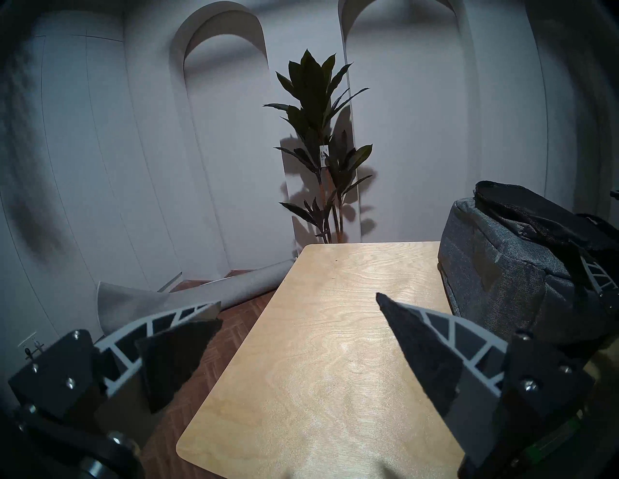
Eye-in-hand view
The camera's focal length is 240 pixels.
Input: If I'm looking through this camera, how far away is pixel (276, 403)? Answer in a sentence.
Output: Pixel (276, 403) has a depth from the camera of 27 cm.
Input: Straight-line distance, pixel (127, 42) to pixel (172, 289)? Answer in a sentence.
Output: The actual distance between pixel (127, 42) and pixel (172, 289) is close to 220 cm.
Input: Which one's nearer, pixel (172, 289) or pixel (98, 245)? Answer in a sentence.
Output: Between pixel (172, 289) and pixel (98, 245), the one closer to the camera is pixel (98, 245).
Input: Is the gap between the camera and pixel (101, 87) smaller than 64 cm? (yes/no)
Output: No.
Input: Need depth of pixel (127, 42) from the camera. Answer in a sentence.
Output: As far as I can tell, pixel (127, 42) is 145 cm from the camera.
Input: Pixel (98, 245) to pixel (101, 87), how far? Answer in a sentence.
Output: From pixel (98, 245) to pixel (101, 87) it is 116 cm.
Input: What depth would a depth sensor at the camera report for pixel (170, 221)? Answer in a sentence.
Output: Pixel (170, 221) has a depth from the camera of 205 cm.
